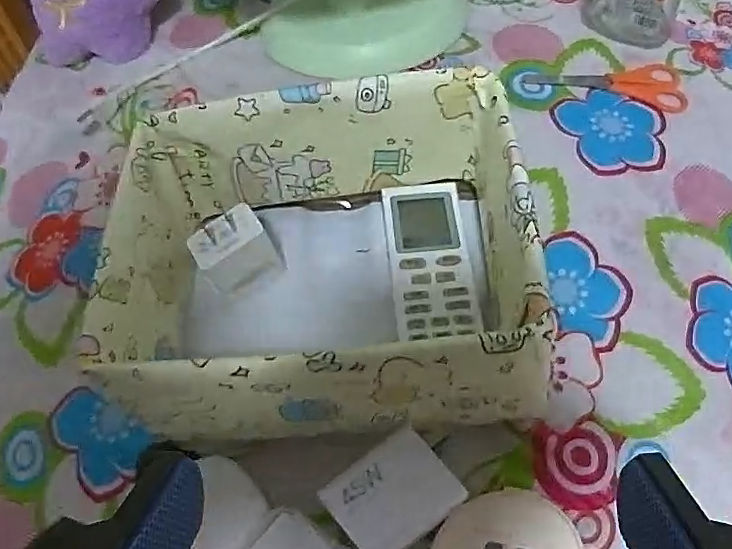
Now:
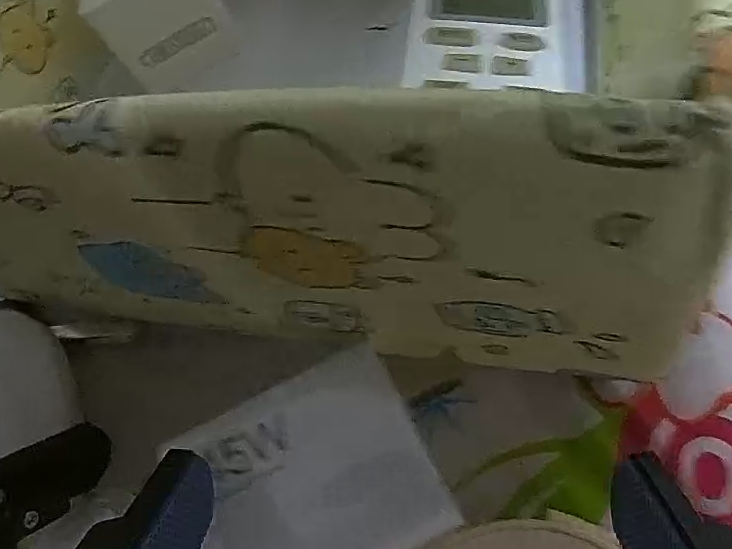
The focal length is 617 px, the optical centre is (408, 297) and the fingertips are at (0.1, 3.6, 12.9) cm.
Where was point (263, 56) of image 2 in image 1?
[299, 275]
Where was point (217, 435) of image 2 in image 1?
[346, 480]
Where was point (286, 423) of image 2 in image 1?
[379, 467]
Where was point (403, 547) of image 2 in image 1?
[440, 516]
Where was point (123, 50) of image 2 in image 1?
[222, 285]
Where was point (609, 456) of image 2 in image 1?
[528, 457]
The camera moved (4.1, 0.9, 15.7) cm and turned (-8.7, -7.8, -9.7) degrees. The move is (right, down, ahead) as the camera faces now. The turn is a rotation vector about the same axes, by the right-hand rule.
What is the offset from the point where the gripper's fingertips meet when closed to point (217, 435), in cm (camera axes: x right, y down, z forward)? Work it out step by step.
Match in image 1: (346, 480)
Lens distortion: small
Corrected for the turn = (346, 480) rotated by (8.7, 7.8, 9.7) degrees = (410, 376)
Disparity in x = 410 - 217 = 193 px
Pixels from centre = 410 - 408 = 2 px
Depth = (focal length * move right - pixels from centre * move ahead) / disparity = (617 * 4.1 - 2 * 15.7) / 193 = (2529.7 - 31.4) / 193 = 2498.3 / 193 = 12.9 cm
Right of the camera ~ -4.2 cm
Down from the camera ~ 3.1 cm
Offset = (right, down, depth) - fingertips = (-4.2, 3.1, 12.9) - (0.1, 3.6, 12.9) = (-4.3, -0.5, 0.0) cm
Would closing now pinch that exact spot? maybe
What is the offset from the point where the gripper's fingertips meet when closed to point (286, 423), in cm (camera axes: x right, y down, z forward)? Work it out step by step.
Match in image 1: (379, 467)
Lens distortion: small
Corrected for the turn = (379, 467) rotated by (8.7, 7.8, 9.7) degrees = (443, 370)
Disparity in x = 443 - 286 = 157 px
Pixels from centre = 443 - 408 = 35 px
Depth = (focal length * move right - pixels from centre * move ahead) / disparity = (617 * 4.1 - 35 * 15.7) / 157 = (2529.7 - 549.5) / 157 = 1980.2 / 157 = 12.6 cm
Right of the camera ~ -2.6 cm
Down from the camera ~ 2.7 cm
Offset = (right, down, depth) - fingertips = (-2.6, 2.7, 12.6) - (0.1, 3.6, 12.9) = (-2.7, -0.9, -0.3) cm
Would closing now pinch that exact spot? maybe
